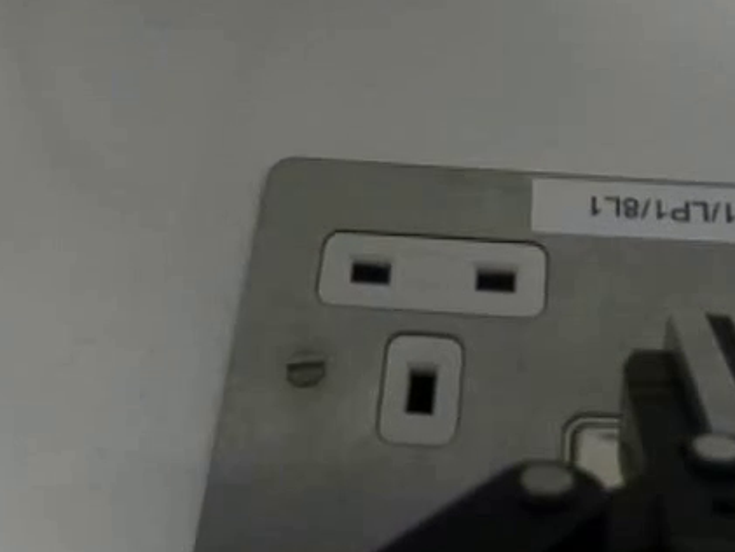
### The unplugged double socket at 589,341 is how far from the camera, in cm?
It's roughly 20.3 centimetres from the lens.

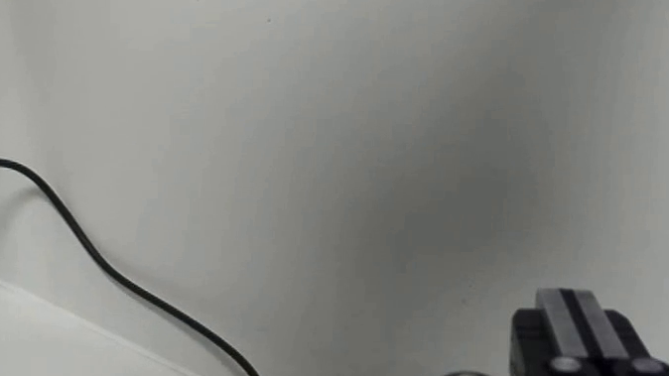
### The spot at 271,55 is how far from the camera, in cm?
It's roughly 54.5 centimetres from the lens.

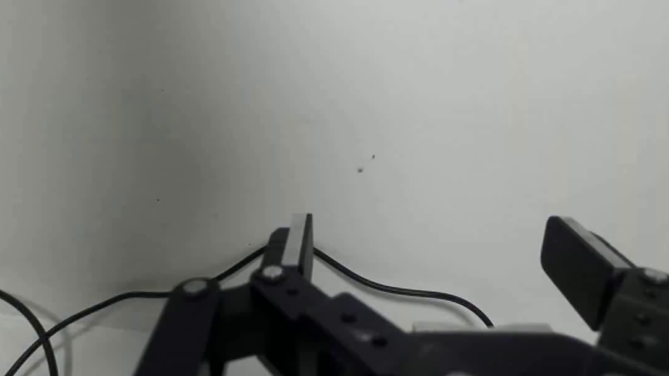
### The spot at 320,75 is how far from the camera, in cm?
It's roughly 36.5 centimetres from the lens.

